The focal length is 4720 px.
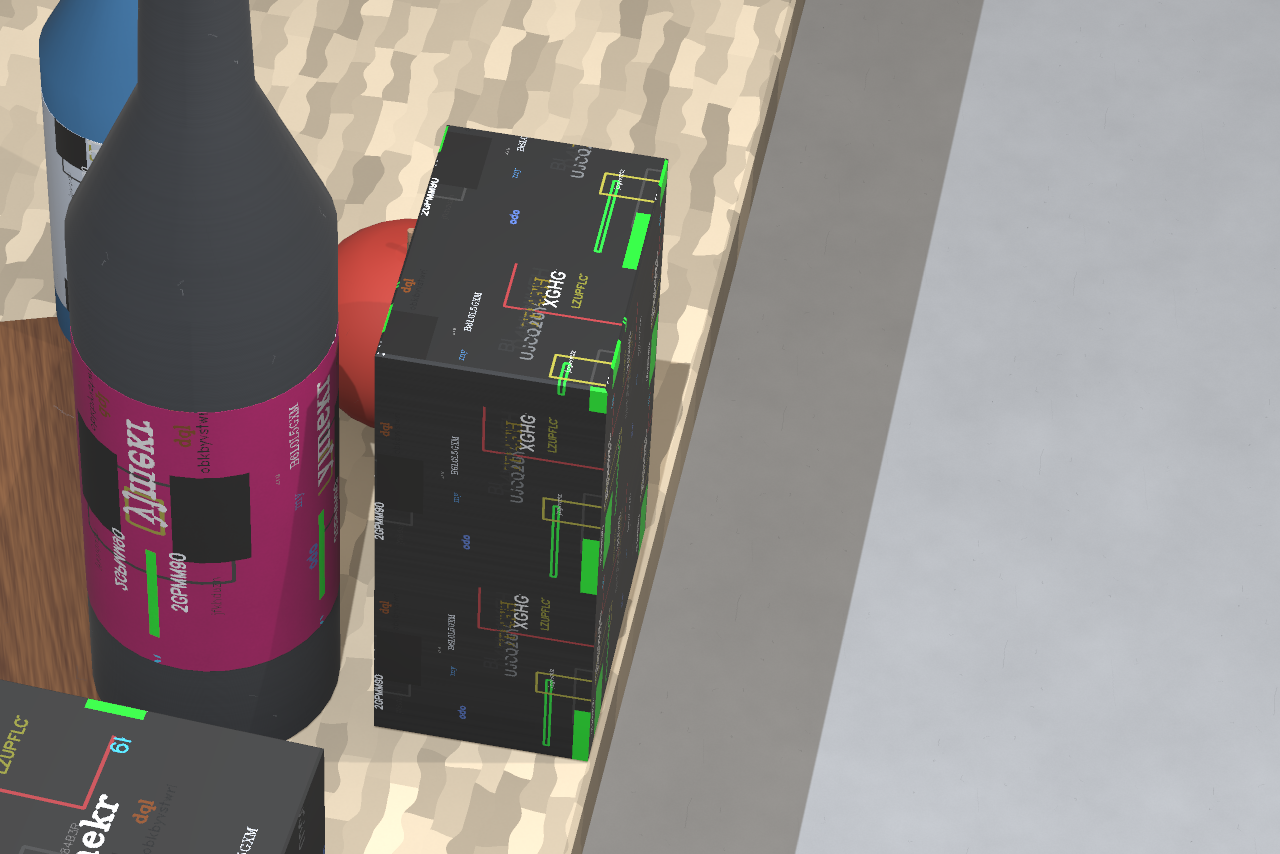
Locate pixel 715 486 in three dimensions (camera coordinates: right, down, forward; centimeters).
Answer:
(4.3, 3.4, 270.6)

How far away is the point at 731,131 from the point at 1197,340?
3.996 ft

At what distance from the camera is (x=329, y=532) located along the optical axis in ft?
4.547

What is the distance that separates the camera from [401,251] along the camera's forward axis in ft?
4.875

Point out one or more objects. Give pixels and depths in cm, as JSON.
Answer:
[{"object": "box", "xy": [515, 440], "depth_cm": 133.2}]

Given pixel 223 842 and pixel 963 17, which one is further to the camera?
pixel 963 17

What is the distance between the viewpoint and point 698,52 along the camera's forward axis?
5.425ft

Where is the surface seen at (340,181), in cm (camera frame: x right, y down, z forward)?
(-10.2, -8.3, 160.0)

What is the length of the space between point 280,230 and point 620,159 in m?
0.130

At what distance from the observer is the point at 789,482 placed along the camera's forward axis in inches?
106.73

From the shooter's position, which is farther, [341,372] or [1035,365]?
[1035,365]

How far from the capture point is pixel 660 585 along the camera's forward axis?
265.2 centimetres

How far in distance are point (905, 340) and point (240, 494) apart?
148.1 centimetres

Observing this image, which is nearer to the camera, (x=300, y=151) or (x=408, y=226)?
(x=300, y=151)

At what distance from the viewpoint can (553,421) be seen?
1324 mm

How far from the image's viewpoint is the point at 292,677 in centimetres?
141.0

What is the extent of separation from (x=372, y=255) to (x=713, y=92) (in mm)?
199

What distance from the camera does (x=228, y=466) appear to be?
4.367 ft
